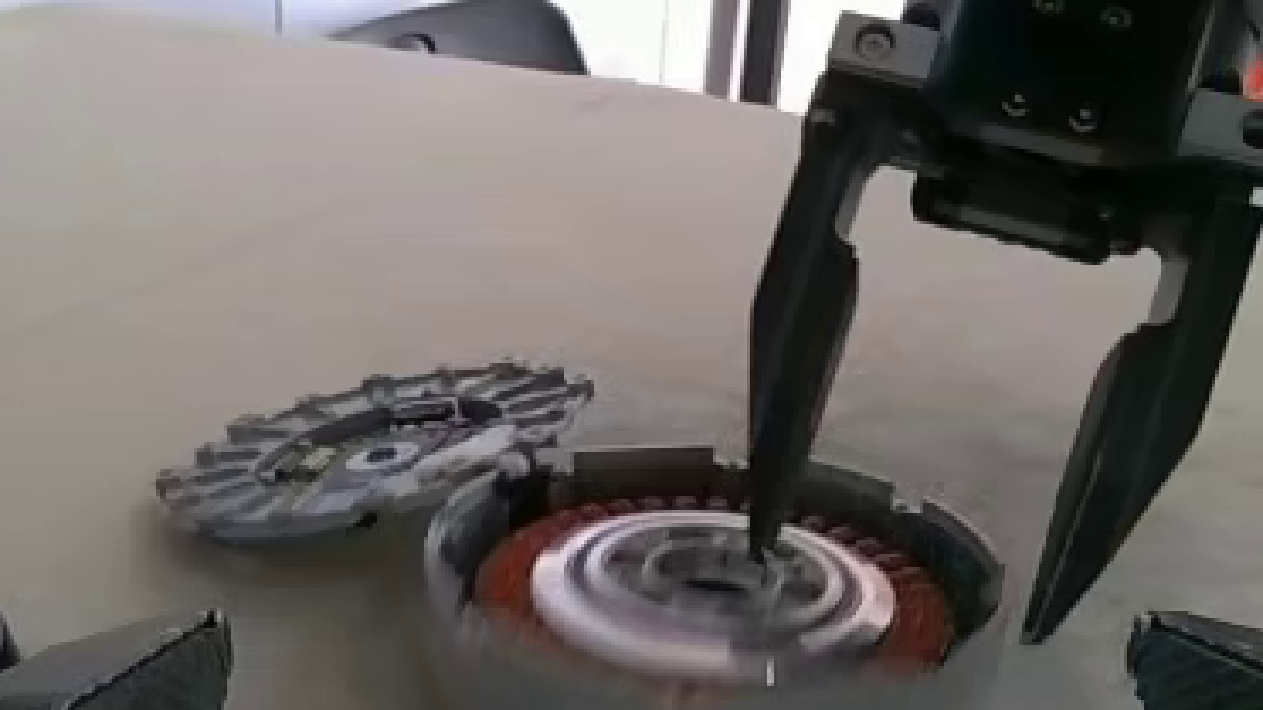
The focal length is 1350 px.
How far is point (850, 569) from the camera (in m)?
0.231
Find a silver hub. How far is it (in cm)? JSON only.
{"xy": [667, 596], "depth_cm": 22.5}
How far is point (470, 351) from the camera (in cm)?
37.1
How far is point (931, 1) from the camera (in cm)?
20.8
